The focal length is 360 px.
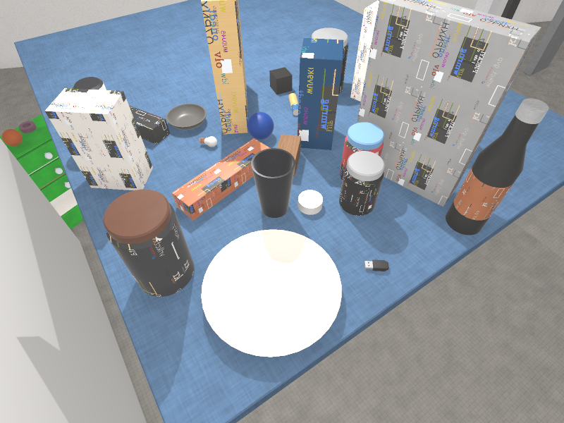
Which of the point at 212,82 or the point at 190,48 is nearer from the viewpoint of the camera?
the point at 212,82

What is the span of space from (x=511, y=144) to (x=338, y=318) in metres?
0.329

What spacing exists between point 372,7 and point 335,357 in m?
1.142

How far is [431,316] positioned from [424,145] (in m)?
1.068

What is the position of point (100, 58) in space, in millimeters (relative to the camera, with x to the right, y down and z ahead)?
(-506, -427, 996)

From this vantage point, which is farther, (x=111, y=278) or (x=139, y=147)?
(x=139, y=147)

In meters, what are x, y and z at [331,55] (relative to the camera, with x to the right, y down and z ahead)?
(0.084, -0.263, 0.601)

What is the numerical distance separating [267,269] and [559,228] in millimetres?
1786

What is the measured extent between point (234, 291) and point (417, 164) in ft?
1.234

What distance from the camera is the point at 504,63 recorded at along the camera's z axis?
442 mm

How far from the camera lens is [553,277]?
154.7 cm

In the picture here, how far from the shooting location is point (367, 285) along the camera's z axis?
54.0 centimetres

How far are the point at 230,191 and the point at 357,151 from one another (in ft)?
0.780

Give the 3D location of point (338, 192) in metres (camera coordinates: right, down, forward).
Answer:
(0.106, -0.036, 0.664)

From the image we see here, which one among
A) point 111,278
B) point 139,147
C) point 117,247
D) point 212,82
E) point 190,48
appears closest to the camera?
point 117,247

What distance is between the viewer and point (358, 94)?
0.841 meters

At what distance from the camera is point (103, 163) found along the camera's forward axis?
0.621 meters

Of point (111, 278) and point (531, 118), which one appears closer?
point (531, 118)

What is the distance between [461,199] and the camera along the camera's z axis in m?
0.566

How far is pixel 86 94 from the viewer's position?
1.875 feet

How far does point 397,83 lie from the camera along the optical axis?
21.71 inches

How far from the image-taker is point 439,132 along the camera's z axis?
0.556 metres

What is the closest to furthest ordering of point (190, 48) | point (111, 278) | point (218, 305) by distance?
point (218, 305) < point (111, 278) < point (190, 48)
